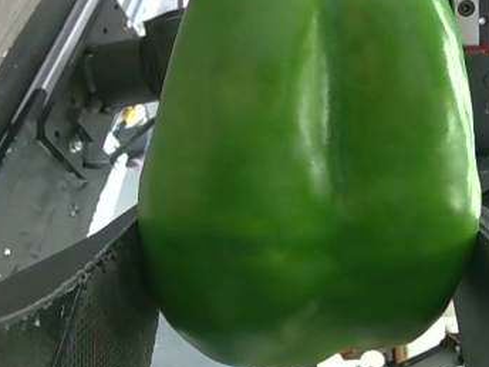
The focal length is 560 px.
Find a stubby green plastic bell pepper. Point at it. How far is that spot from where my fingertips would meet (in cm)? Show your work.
Where the fingertips would meet: at (314, 196), depth: about 14.9 cm
Stubby green plastic bell pepper: at (312, 188), depth: about 9.8 cm
Ahead = object depth - fingertip depth = 9.8 - 14.9 = -5.1 cm
Right of the fingertips: about 0.1 cm
Down from the fingertips: about -0.8 cm
Total distance = sqrt(ahead^2 + right^2 + down^2) = sqrt((-5.1)^2 + 0.1^2 + (-0.8)^2) = 5.2 cm
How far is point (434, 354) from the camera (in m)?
1.054
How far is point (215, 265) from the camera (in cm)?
9.8
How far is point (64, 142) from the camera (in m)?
0.462
